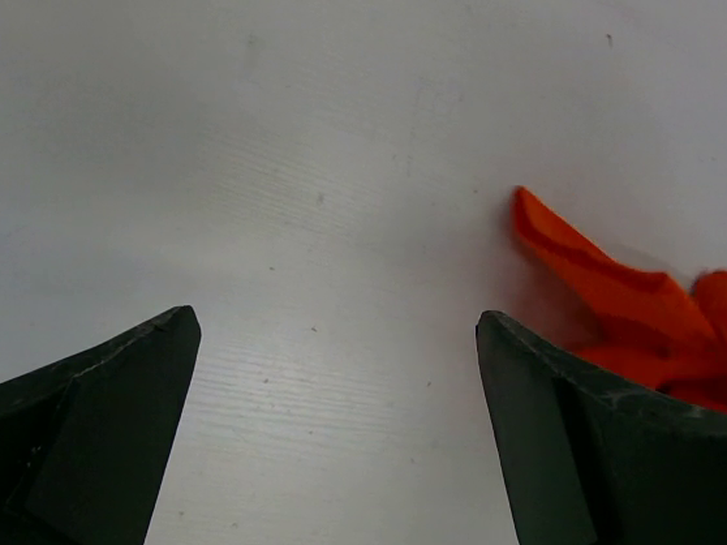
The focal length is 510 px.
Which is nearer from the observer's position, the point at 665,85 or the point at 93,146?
the point at 93,146

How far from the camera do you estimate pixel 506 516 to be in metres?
0.399

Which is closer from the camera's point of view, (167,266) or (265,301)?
(167,266)

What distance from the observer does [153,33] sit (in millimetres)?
269

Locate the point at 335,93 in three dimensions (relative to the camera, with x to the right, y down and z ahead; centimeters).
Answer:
(-1.7, -11.0, 31.1)

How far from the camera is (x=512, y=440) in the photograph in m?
0.119

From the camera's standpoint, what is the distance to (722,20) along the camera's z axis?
42.8 cm

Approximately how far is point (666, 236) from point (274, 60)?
34.8cm

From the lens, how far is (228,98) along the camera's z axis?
287 mm

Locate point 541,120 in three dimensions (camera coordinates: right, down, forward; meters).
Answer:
(0.129, -0.110, 0.370)

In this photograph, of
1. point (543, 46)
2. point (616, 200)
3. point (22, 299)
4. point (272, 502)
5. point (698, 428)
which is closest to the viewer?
point (698, 428)

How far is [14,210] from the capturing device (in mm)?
255

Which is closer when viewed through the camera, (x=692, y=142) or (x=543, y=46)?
(x=543, y=46)

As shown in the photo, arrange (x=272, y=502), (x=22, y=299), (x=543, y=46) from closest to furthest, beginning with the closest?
(x=22, y=299) < (x=272, y=502) < (x=543, y=46)

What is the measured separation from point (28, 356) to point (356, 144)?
0.721ft

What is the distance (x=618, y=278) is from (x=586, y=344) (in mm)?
68

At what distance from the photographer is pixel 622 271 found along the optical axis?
14.52 inches

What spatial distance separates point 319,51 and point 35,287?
206mm

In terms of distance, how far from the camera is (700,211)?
1.454ft

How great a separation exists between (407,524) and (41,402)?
1.106 feet

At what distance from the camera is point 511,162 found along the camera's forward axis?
1.195 ft

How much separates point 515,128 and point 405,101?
0.288 feet

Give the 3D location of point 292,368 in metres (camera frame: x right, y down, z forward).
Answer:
(-0.045, 0.060, 0.321)
